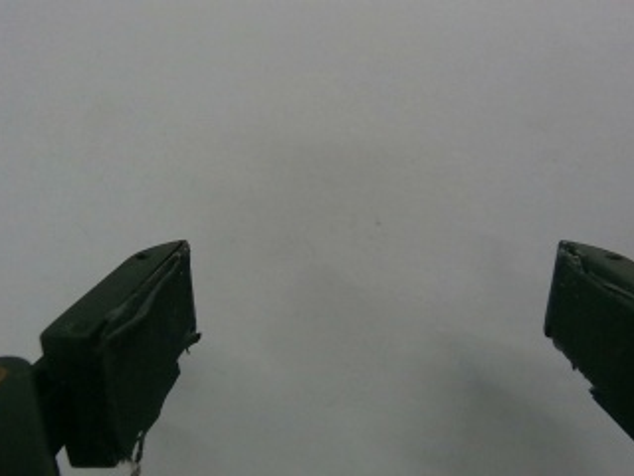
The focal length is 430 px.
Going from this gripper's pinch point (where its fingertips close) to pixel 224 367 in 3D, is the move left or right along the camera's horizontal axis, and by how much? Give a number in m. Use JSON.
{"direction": "left", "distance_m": 0.039}

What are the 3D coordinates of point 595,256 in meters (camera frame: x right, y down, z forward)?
(0.054, 0.004, 0.081)

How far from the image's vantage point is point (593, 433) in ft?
0.37

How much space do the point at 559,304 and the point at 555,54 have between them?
5.87 inches

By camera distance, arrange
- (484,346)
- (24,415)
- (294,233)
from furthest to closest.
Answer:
1. (294,233)
2. (484,346)
3. (24,415)

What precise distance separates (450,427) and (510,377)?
0.02m

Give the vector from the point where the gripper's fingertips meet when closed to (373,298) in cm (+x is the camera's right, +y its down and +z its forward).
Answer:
(0.5, 1.2, 2.3)

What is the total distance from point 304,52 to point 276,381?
141 mm

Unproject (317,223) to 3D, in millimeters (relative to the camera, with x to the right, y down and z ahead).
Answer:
(1, -5, 148)

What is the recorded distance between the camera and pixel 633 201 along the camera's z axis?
0.487 ft

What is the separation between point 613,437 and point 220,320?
0.378ft

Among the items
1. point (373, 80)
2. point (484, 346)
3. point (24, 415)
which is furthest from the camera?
point (373, 80)

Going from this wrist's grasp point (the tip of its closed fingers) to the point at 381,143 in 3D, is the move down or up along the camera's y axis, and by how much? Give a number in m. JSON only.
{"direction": "up", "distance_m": 0.043}

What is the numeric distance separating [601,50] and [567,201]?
8.9cm

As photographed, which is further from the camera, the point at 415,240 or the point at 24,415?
the point at 415,240

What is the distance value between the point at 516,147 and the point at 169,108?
13.8 cm

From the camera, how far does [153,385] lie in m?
0.08

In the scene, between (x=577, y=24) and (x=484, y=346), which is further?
(x=577, y=24)

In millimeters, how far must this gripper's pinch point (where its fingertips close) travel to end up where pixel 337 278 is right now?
28

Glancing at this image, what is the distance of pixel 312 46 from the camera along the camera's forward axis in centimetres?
19.3

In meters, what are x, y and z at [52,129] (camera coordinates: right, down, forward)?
(-0.105, -0.043, 0.174)

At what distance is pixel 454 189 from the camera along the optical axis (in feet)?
0.50

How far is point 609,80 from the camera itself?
178 mm

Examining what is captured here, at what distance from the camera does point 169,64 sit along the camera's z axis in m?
0.19

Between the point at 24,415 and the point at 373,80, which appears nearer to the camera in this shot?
the point at 24,415

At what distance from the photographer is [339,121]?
170 mm

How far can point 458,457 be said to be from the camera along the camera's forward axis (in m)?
0.11
